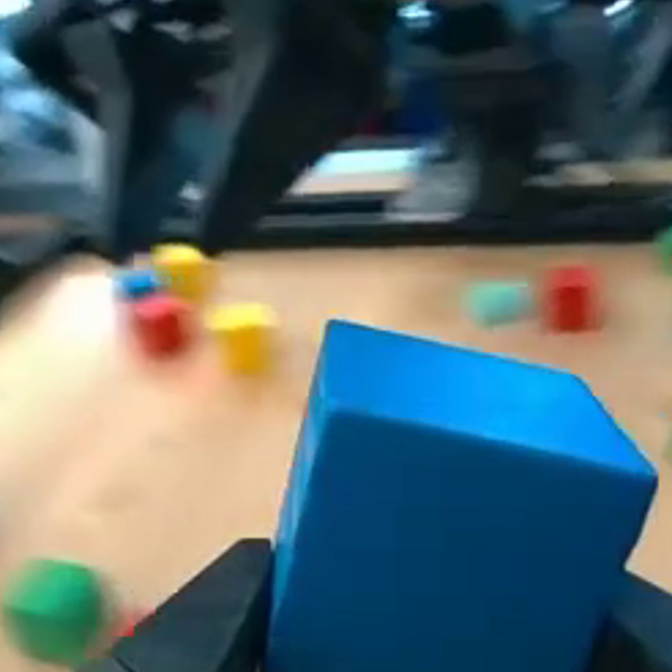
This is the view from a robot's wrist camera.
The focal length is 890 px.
To grasp the green cube at x=50, y=605, what opening width is needed? Answer: Roughly 39 millimeters.
I'd like to know the distance between the blue cube at x=468, y=495 and the yellow cube at x=244, y=320. Answer: Roughly 472 millimeters.
